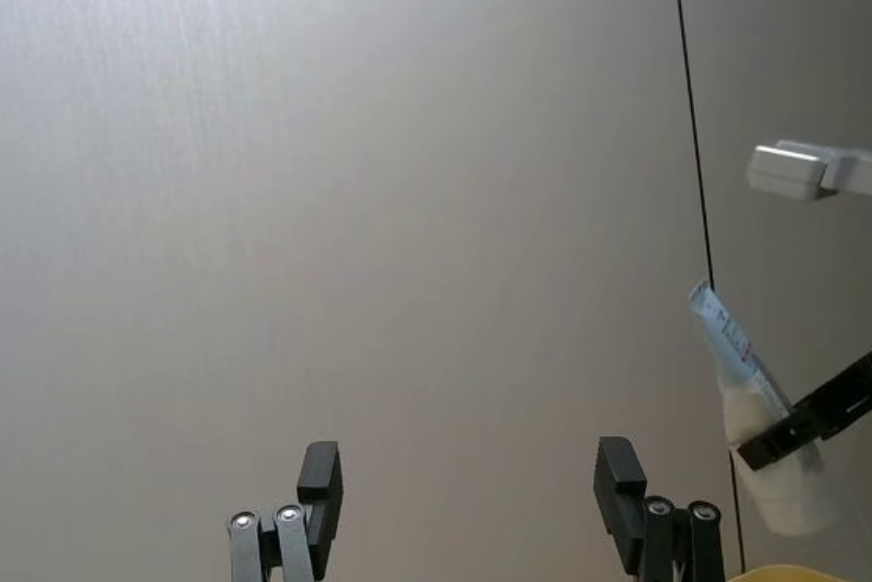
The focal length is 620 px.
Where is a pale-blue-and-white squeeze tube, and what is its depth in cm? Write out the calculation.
Position in the image: (791, 488)
Edges: (725, 427), (782, 394)
Size in pixels = sqrt((782 - 725)**2 + (427 - 394)**2) = 66 px
True size ~ 3.9 cm
Distance = focal length * true size / size in pixels = 620 * 3.9 / 66 = 36.6 cm
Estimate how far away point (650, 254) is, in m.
0.531
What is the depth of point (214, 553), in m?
0.392
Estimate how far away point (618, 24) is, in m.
0.509
